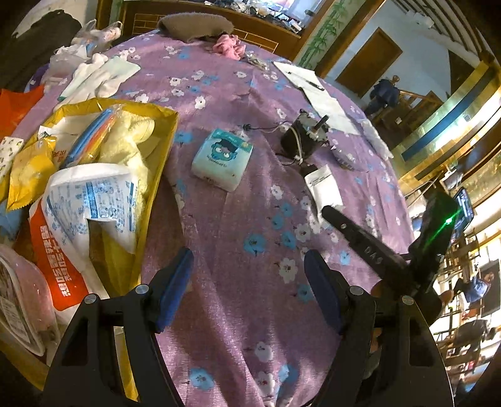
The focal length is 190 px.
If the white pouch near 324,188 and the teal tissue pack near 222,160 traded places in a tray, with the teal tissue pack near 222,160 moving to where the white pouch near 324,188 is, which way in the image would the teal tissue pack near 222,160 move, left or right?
right
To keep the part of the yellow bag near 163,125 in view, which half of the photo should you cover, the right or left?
right
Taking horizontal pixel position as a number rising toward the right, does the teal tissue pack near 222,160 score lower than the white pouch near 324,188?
yes
